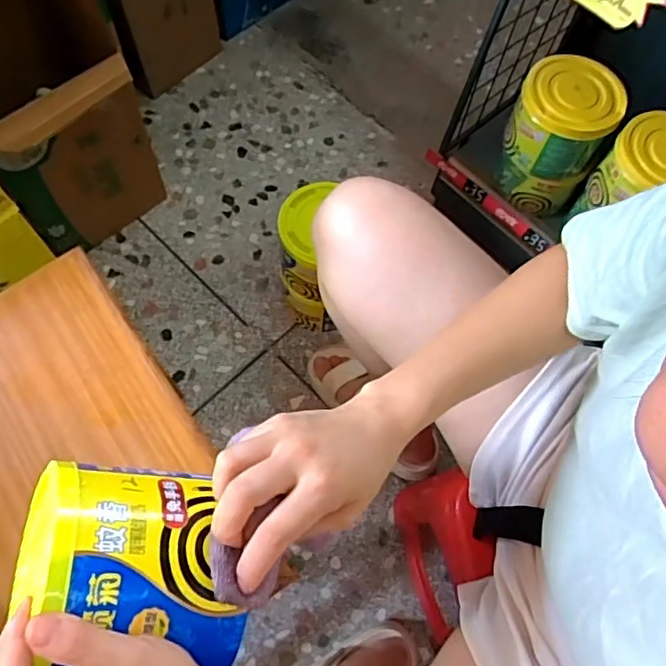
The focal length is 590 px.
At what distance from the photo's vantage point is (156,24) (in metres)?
1.077

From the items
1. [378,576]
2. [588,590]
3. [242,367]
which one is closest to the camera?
[588,590]

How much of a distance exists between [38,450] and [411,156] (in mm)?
915

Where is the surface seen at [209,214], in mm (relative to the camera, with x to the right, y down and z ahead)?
(-229, -219, 1087)

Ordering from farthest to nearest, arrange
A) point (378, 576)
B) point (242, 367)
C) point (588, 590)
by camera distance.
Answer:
1. point (242, 367)
2. point (378, 576)
3. point (588, 590)

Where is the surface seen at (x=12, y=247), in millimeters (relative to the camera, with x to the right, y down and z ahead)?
(-470, -126, 862)

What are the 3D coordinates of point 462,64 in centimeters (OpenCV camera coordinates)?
(28.6, -59.4, 129.8)

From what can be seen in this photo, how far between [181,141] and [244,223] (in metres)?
0.231

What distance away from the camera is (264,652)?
814 millimetres

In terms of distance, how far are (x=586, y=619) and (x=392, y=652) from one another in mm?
459

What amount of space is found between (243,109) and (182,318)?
0.474 metres

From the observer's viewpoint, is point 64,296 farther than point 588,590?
Yes

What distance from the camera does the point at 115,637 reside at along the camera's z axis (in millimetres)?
304

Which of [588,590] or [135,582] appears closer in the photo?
[135,582]

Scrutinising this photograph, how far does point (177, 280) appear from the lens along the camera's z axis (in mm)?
1027

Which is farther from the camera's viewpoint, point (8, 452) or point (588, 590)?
point (8, 452)

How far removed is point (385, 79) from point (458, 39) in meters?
0.222

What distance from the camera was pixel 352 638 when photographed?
0.813 meters

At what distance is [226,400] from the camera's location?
3.138ft

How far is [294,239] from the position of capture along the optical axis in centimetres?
80.2

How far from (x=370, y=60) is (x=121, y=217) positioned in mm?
641

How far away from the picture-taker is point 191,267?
3.441ft

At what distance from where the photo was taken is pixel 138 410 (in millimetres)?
514
